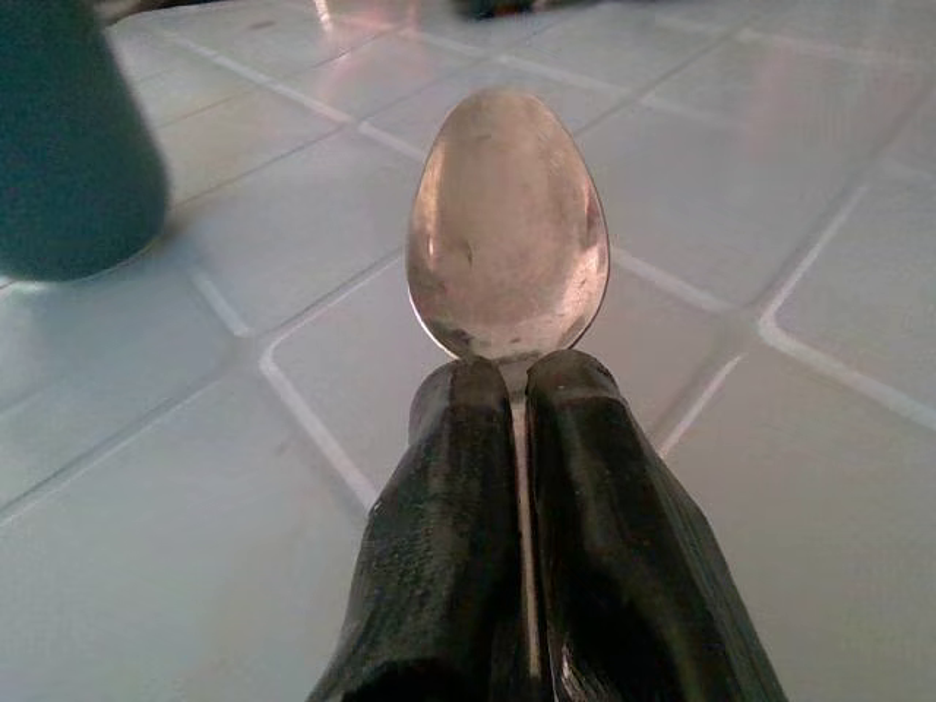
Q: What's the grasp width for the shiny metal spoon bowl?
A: 41 millimetres.
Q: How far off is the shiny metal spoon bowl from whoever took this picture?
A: 121 millimetres.
